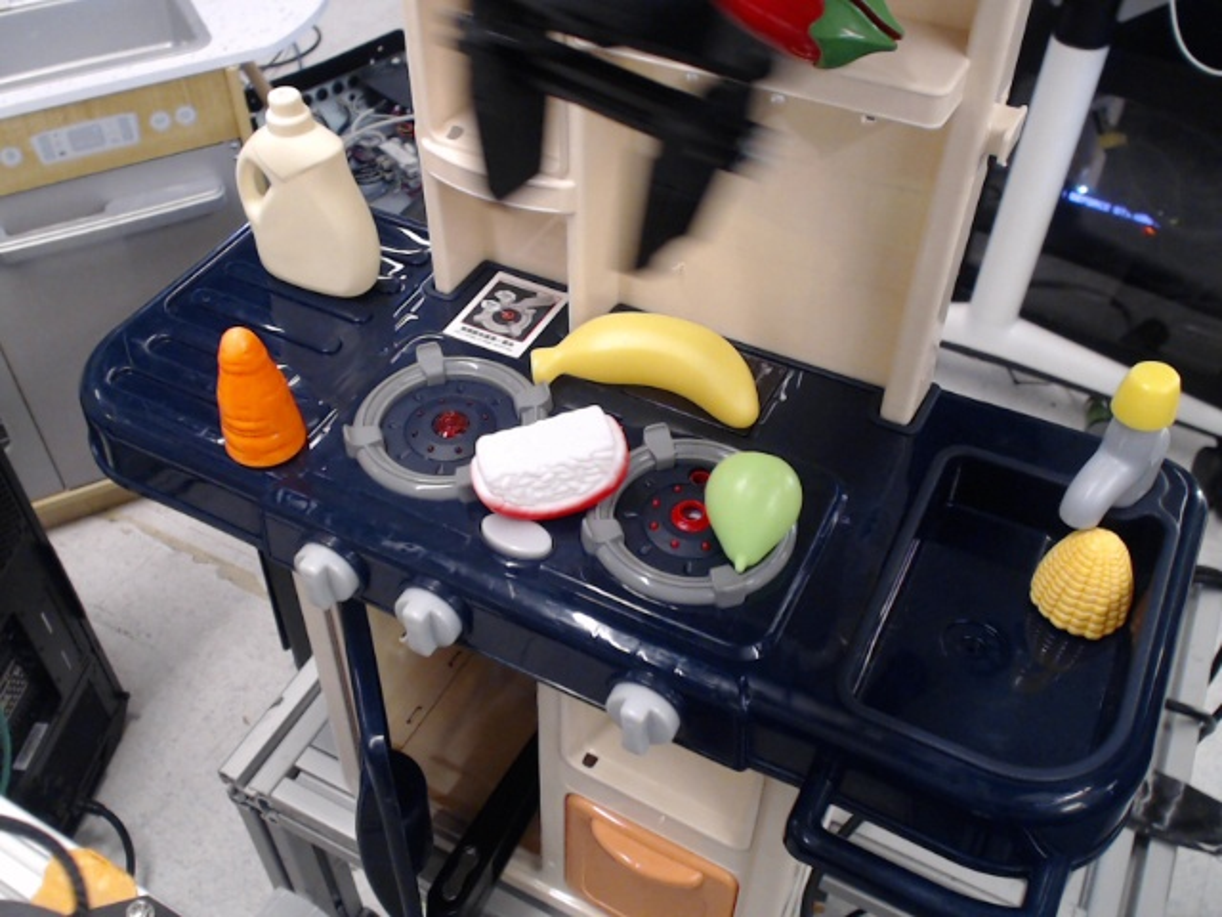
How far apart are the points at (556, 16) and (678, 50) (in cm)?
3.5
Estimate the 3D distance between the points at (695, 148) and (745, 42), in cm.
2.9
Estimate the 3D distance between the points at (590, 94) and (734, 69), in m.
0.05
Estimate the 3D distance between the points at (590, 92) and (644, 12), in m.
0.03
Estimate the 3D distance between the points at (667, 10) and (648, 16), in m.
0.009
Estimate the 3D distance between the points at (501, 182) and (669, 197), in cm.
6.4
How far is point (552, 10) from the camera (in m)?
0.29
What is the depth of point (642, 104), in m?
0.30
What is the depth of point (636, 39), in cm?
28.7
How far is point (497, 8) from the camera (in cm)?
31.5
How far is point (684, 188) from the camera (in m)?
0.30
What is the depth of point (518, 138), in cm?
34.1
